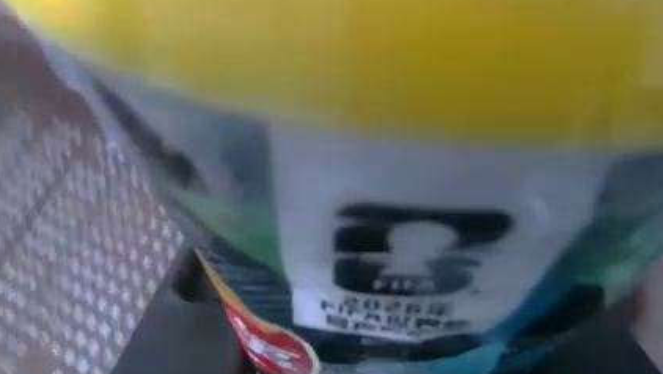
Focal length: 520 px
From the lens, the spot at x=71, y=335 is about 312mm away.
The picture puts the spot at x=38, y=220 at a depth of 339mm.
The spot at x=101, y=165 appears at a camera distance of 345mm.
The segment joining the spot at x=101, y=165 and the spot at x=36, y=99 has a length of 79mm.
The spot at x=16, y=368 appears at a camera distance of 312mm.
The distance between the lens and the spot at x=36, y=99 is 367mm.
